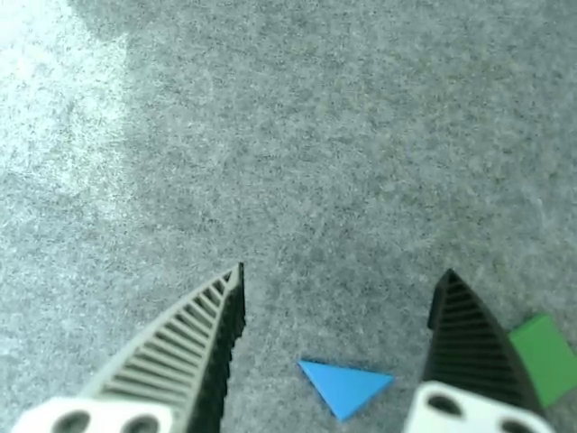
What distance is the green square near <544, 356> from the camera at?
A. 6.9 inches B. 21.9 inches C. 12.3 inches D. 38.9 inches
A.
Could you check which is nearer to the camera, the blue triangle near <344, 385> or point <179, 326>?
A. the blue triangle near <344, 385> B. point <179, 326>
B.
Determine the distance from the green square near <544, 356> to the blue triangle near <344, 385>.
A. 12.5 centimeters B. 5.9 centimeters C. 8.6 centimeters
C.
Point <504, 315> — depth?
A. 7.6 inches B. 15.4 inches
A.
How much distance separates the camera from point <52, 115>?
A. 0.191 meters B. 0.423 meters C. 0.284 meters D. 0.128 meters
A.
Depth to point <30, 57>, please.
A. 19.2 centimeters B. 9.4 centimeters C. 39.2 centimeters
A.
